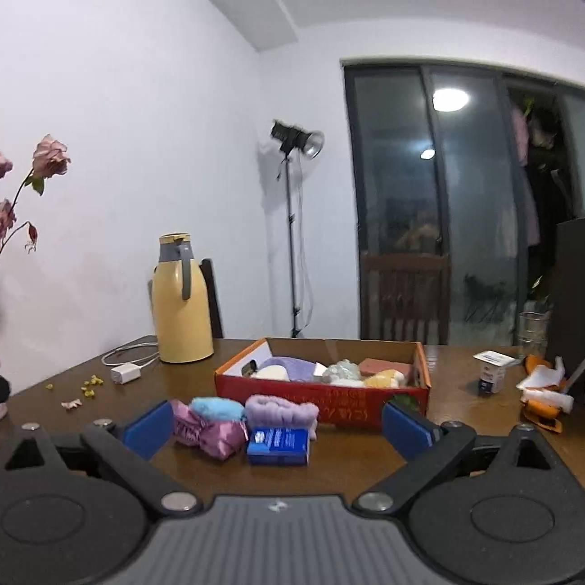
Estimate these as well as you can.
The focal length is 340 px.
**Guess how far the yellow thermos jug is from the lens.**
About 76.3cm.

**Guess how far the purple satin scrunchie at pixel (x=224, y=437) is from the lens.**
About 40.1cm.

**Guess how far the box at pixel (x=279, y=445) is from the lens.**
About 39.6cm.

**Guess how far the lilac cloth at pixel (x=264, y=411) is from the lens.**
About 43.6cm.

